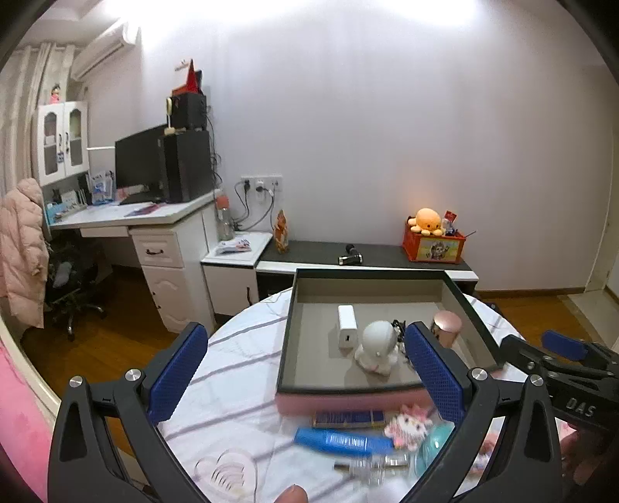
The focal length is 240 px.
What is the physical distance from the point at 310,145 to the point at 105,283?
2149mm

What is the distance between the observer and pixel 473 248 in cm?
133.3

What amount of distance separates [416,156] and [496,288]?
124.7 cm

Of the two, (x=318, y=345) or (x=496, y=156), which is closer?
(x=318, y=345)

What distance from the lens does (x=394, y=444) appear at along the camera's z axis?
6.76 inches

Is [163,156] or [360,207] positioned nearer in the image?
[163,156]

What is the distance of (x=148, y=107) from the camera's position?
1177 mm

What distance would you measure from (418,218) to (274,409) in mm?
1191

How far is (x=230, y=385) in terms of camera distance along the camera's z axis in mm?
257

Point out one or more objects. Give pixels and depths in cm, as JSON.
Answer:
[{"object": "blue tube", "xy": [342, 440], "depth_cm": 18.4}, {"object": "small white box", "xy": [346, 326], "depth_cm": 30.3}, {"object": "dark blue flat box", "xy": [350, 418], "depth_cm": 20.9}]

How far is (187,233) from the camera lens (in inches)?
40.56

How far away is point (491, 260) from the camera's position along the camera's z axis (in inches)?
52.83

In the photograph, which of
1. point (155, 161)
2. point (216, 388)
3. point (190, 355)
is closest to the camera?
point (190, 355)

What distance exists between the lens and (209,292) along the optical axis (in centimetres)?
125.1

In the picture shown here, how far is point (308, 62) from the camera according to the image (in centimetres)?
100.2

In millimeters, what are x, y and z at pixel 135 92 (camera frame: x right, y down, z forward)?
(-1252, -1208, 1120)

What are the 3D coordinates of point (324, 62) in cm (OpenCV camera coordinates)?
(11.2, -105.3, 99.4)

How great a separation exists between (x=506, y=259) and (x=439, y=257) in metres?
0.798
